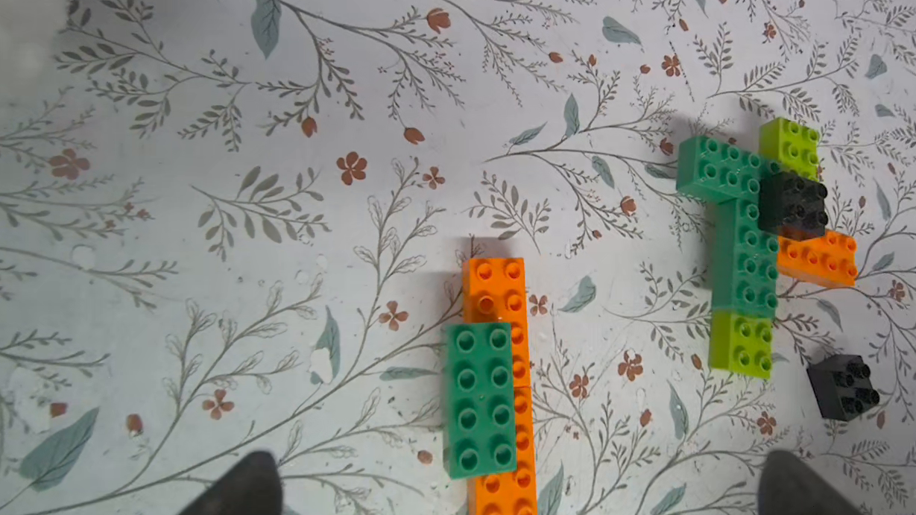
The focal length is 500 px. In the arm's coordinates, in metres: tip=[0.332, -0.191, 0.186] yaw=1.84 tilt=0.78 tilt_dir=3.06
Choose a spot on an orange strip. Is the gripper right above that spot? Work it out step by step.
Orange strip: pixel (504, 505)
Spot straight below the gripper: (415, 385)
Gap right in the image ≈ 0.044 m
Gap up in the image ≈ -0.052 m
Image right, in the arm's axes = (cos(yaw), sin(yaw)) = (cos(1.84), sin(1.84)) = (-0.266, 0.964)
Image up, in the arm's axes = (-sin(yaw), cos(yaw)) = (-0.964, -0.266)
Move = gap right * image right + gap up * image up = 0.044 * (-0.266, 0.964) + (-0.052) * (-0.964, -0.266) = (0.038, 0.056) m
Goal = tip + move = (0.332, -0.191) + (0.038, 0.056) = (0.370, -0.135) m
Length of the move = sqrt(0.038^2 + 0.056^2) = 0.068 m
Lined up (within 0.02 m)? 0.068 >= 0.02, so no
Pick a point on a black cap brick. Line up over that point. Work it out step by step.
Black cap brick: pixel (793, 203)
Spot straight below the gripper: (415, 385)
Gap right in the image ≈ 0.217 m
Gap up in the image ≈ 0.096 m
Image right, in the arm's axes = (cos(yaw), sin(yaw)) = (cos(1.84), sin(1.84)) = (-0.266, 0.964)
Image up, in the arm's axes = (-sin(yaw), cos(yaw)) = (-0.964, -0.266)
Move = gap right * image right + gap up * image up = 0.217 * (-0.266, 0.964) + 0.096 * (-0.964, -0.266) = (-0.150, 0.184) m
Goal = tip + move = (0.332, -0.191) + (-0.150, 0.184) = (0.182, -0.007) m
Length of the move = sqrt((-0.150)^2 + 0.184^2) = 0.237 m
Already lined up (within 0.02 m)? 0.237 >= 0.02, so no
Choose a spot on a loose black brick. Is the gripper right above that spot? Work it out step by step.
Loose black brick: pixel (842, 387)
Spot straight below the gripper: (415, 385)
Gap right in the image ≈ 0.278 m
Gap up in the image ≈ -0.009 m
Image right, in the arm's axes = (cos(yaw), sin(yaw)) = (cos(1.84), sin(1.84)) = (-0.266, 0.964)
Image up, in the arm's axes = (-sin(yaw), cos(yaw)) = (-0.964, -0.266)
Move = gap right * image right + gap up * image up = 0.278 * (-0.266, 0.964) + (-0.009) * (-0.964, -0.266) = (-0.065, 0.270) m
Goal = tip + move = (0.332, -0.191) + (-0.065, 0.270) = (0.267, 0.079) m
Length of the move = sqrt((-0.065)^2 + 0.270^2) = 0.278 m
Lined up (within 0.02 m)? 0.278 >= 0.02, so no
